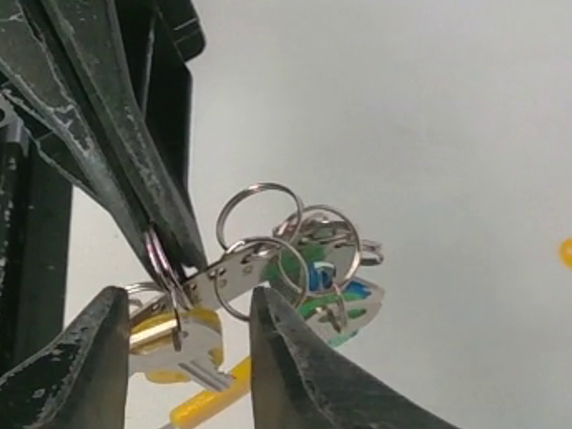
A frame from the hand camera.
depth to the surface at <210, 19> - 558 mm
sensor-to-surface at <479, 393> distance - 423 mm
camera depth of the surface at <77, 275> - 445 mm
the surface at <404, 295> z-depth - 450 mm
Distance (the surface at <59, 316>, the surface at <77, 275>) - 29 mm
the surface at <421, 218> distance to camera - 478 mm
